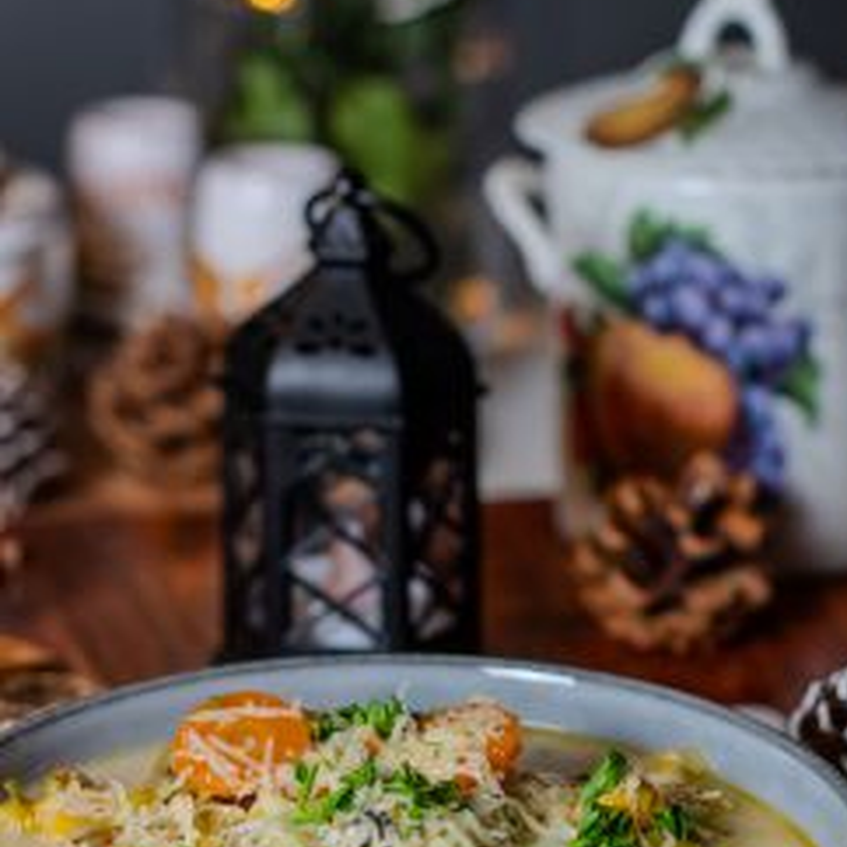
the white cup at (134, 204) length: 0.1 m
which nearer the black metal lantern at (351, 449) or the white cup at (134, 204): the black metal lantern
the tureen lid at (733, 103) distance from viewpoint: 1.4 m
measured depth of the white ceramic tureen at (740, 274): 1.4 m
